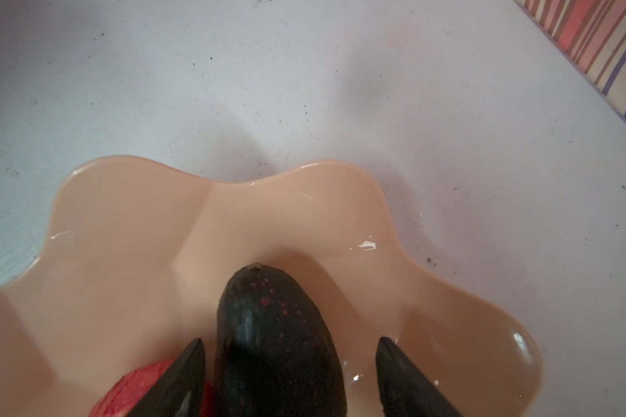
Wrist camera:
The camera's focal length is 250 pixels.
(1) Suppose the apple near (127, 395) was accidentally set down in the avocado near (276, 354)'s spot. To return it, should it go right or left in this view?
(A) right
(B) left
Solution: (B)
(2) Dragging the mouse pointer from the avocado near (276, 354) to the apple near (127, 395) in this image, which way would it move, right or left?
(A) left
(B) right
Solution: (A)
